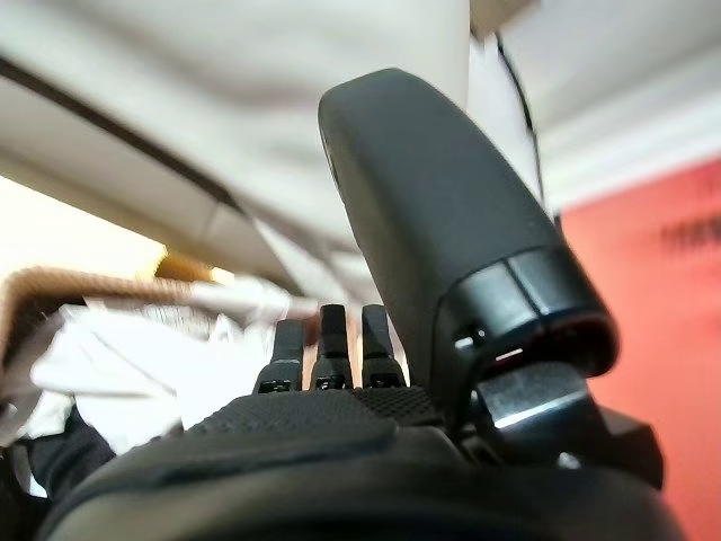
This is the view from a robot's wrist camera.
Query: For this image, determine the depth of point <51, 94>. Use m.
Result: 0.370 metres
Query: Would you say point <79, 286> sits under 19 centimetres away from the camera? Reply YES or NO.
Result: NO
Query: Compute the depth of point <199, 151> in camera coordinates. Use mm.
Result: 418 millimetres
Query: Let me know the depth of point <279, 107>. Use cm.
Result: 40.2 centimetres
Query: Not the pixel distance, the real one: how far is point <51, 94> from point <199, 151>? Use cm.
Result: 15.7 centimetres
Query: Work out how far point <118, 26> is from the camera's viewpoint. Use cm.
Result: 32.7 centimetres
